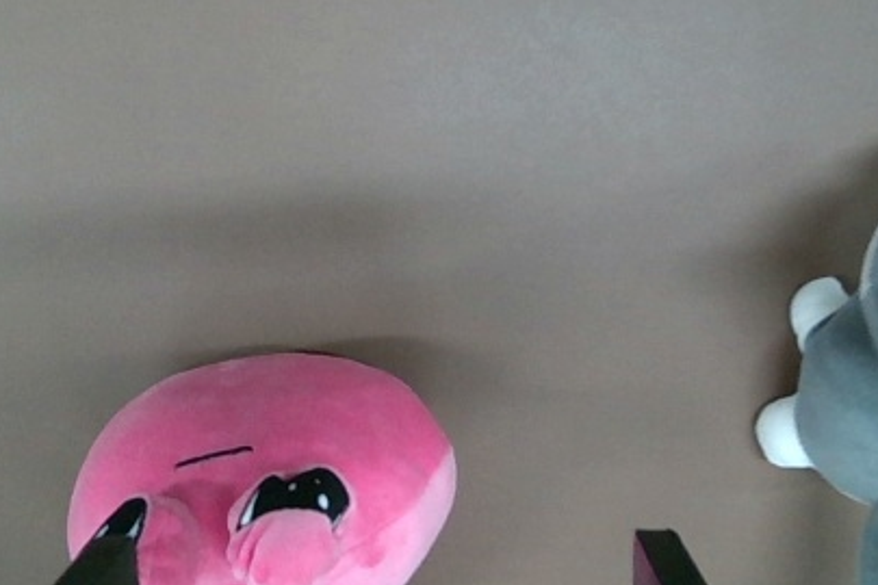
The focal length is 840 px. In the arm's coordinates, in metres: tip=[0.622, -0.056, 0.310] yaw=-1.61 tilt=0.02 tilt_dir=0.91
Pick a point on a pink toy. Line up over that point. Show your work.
Pink toy: pixel (295, 475)
Spot straight below the gripper: (426, 287)
Error right in the picture ≈ -0.049 m
Error up in the picture ≈ -0.051 m
Picture right, in the arm's axes = (cos(yaw), sin(yaw)) = (cos(-1.61), sin(-1.61)) = (-0.039, -0.999)
Picture up, in the arm's axes = (-sin(yaw), cos(yaw)) = (0.999, -0.039)
Move = error right × picture right + error up × picture up = -0.049 × (-0.039, -0.999) + (-0.051) × (0.999, -0.039) = (-0.049, 0.051) m
New position = tip + move = (0.622, -0.056) + (-0.049, 0.051) = (0.573, -0.005) m
Distance to move = √((-0.049)² + 0.051²) = 0.071 m
Lined up to begin with (within 0.02 m)? 0.071 ≥ 0.02, so no
